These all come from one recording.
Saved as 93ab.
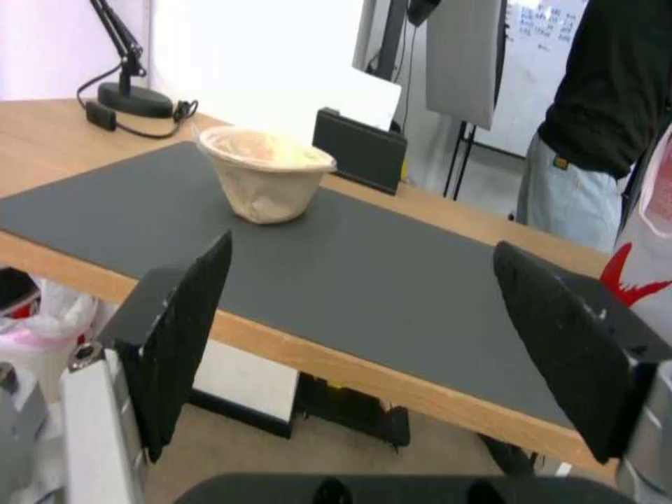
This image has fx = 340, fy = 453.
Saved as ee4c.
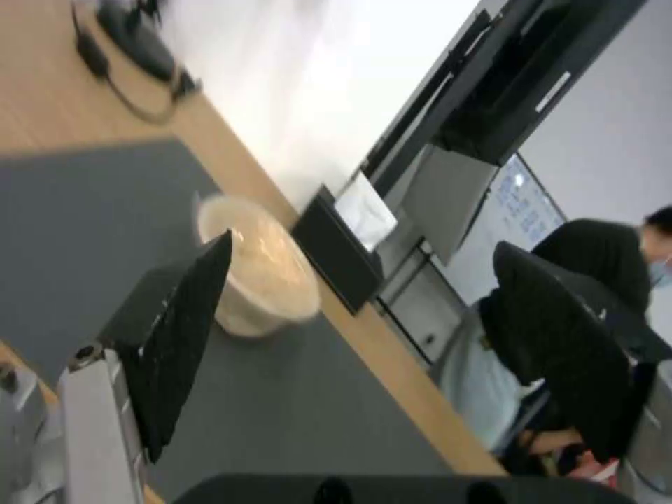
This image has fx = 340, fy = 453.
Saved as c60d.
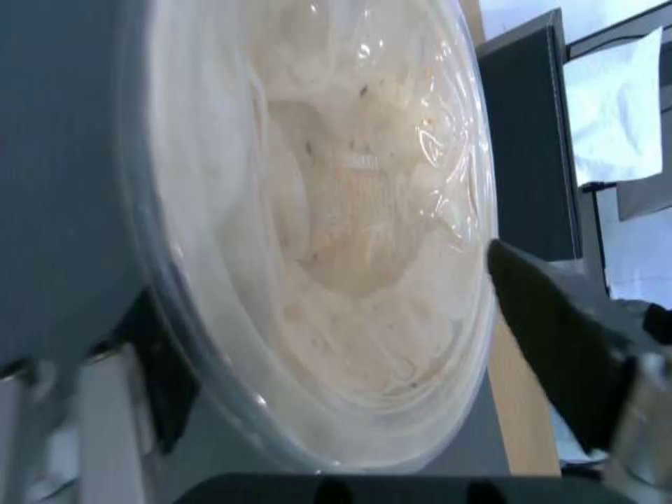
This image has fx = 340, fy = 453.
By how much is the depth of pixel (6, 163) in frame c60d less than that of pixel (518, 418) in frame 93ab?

19.6 cm

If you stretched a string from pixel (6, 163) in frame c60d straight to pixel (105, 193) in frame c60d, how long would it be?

approx. 2.3 cm

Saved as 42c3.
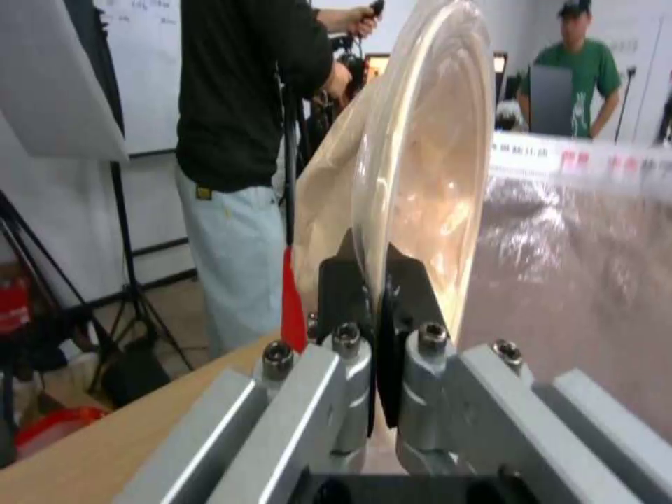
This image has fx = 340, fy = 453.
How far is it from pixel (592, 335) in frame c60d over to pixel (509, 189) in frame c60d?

approx. 35.1 cm

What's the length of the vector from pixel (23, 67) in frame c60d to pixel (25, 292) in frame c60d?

approx. 4.6 cm

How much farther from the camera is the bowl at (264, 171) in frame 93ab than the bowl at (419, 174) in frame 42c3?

18.4 cm

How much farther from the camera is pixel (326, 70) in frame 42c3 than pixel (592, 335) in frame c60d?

87.0 cm

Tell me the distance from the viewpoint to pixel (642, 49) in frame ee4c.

approx. 254.7 cm

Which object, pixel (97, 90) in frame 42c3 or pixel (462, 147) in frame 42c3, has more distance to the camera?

pixel (97, 90) in frame 42c3

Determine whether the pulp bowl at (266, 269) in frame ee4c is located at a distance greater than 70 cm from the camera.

no

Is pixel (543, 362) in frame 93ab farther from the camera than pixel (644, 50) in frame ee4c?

no

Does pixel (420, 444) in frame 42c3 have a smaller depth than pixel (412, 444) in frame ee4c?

yes

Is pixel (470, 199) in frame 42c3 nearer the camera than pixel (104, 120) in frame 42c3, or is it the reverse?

pixel (470, 199) in frame 42c3

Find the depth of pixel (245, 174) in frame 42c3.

approx. 97.6 cm

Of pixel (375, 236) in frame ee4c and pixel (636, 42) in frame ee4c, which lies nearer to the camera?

pixel (375, 236) in frame ee4c

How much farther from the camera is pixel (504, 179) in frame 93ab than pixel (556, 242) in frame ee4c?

164.9 cm

